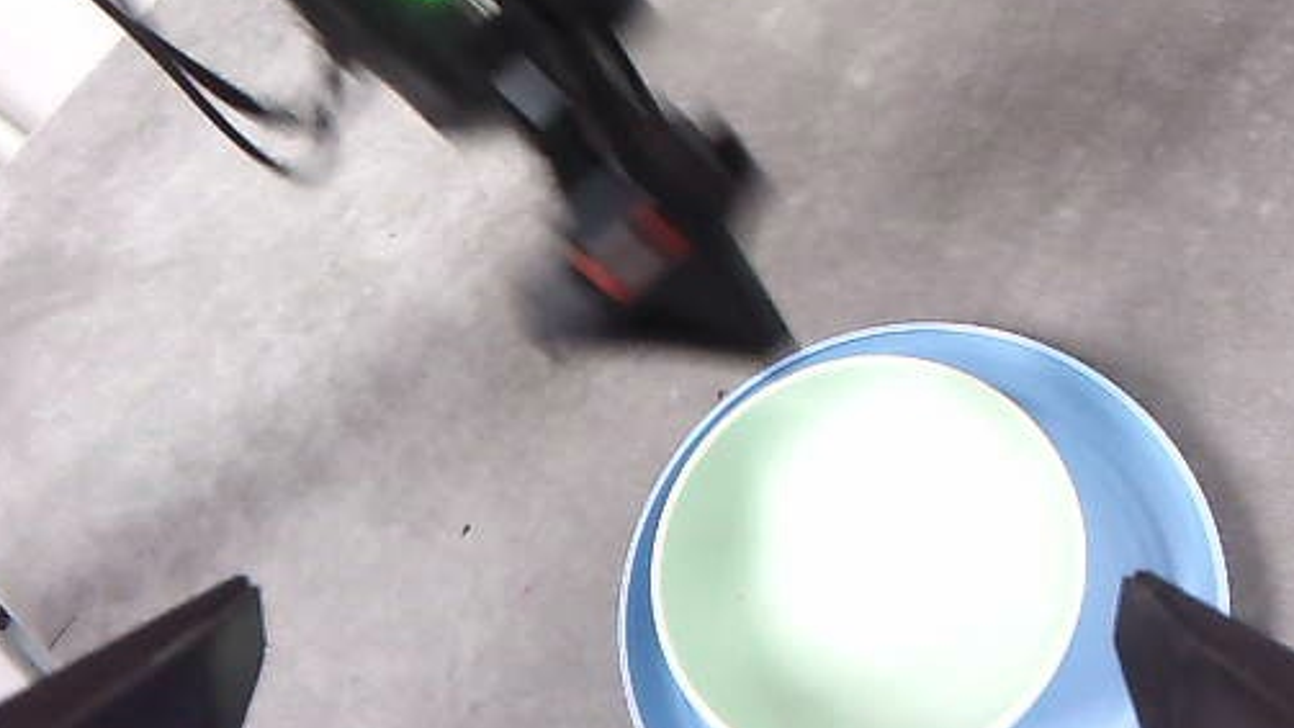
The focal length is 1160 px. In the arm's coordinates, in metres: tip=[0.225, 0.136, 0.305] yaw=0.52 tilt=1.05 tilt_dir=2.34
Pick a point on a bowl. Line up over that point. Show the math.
Bowl: pixel (868, 564)
Where the gripper would land: below the image
Gap right in the image ≈ -0.043 m
Gap up in the image ≈ 0.126 m
Image right, in the arm's axes = (cos(yaw), sin(yaw)) = (cos(0.52), sin(0.52)) = (0.868, 0.497)
Image up, in the arm's axes = (-sin(yaw), cos(yaw)) = (-0.497, 0.868)
Move = gap right × image right + gap up × image up = -0.043 × (0.868, 0.497) + 0.126 × (-0.497, 0.868) = (-0.100, 0.088) m
New position = tip + move = (0.225, 0.136) + (-0.100, 0.088) = (0.125, 0.224) m
Distance to move = √((-0.100)² + 0.088²) = 0.133 m
Lined up to begin with (within 0.02 m)? 0.133 ≥ 0.02, so no
